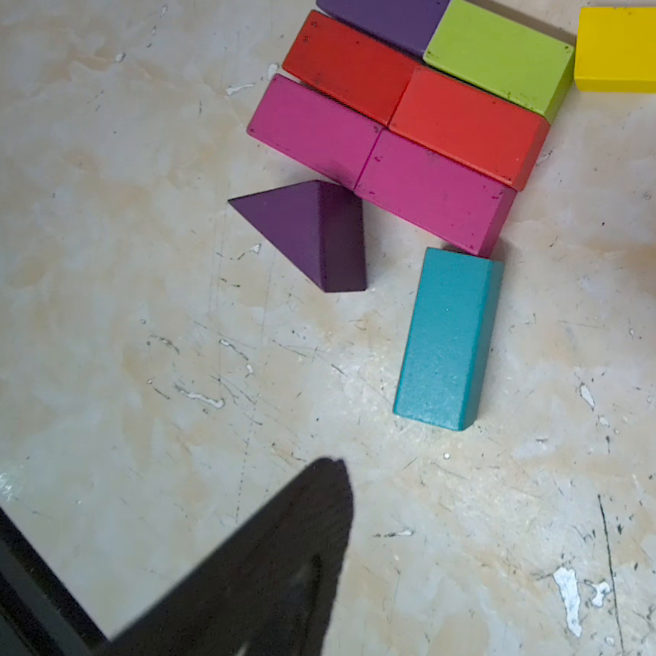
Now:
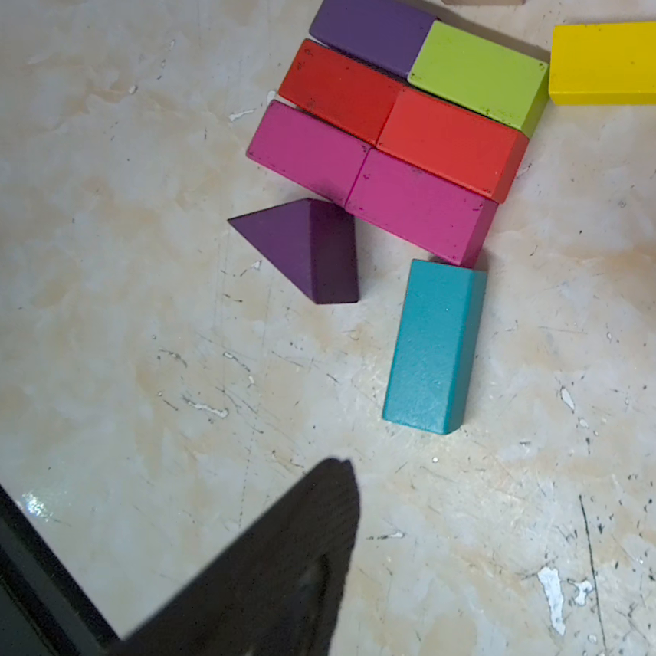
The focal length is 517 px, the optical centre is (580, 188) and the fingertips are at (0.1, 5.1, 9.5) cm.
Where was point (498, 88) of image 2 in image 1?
[520, 70]
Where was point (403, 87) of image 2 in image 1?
[418, 66]
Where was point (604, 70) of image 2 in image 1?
[633, 55]
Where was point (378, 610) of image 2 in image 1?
[384, 609]
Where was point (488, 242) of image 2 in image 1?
[505, 231]
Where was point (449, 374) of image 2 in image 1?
[465, 369]
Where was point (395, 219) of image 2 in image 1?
[408, 205]
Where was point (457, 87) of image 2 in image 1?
[476, 68]
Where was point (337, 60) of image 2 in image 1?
[346, 34]
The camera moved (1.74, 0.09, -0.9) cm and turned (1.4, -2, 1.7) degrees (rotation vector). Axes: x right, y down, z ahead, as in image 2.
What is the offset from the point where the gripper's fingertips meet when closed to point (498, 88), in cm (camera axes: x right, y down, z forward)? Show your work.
In image 1: (520, 70)
Lens distortion: small
Corrected for the turn = (520, 70) rotated by (-1.4, 2, -1.7) degrees = (535, 85)
Shift in x = 535 - 498 = 37 px
Pixels from centre = 535 - 580 = -45 px
Depth = (focal length * move right - pixels from centre * move ahead) / shift = (517 * 1.74 - (-45) * (-0.9)) / 37 = (899.58 - 40.5) / 37 = 859.08 / 37 = 23.2 cm
Right of the camera: about -3.7 cm
Down from the camera: about -4.2 cm
Offset = (right, down, depth) - fingertips = (-3.7, -4.2, 23.2) - (0.1, 5.1, 9.5) = (-3.8, -9.3, 13.7) cm
Would closing now pinch that exact spot? no
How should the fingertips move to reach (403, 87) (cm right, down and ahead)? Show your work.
In image 1: (418, 66)
Lens distortion: small
Corrected for the turn = (418, 66) rotated by (-1.4, 2, -1.7) degrees = (435, 85)
Shift in x = 435 - 403 = 32 px
Pixels from centre = 435 - 580 = -145 px
Depth = (focal length * move right - pixels from centre * move ahead) / shift = (517 * 1.74 - (-145) * (-0.9)) / 32 = (899.58 - 130.5) / 32 = 769.08 / 32 = 24.0 cm
Right of the camera: about -8.3 cm
Down from the camera: about -4.3 cm
Offset = (right, down, depth) - fingertips = (-8.3, -4.3, 24.0) - (0.1, 5.1, 9.5) = (-8.4, -9.4, 14.5) cm
Would closing now pinch that exact spot? no
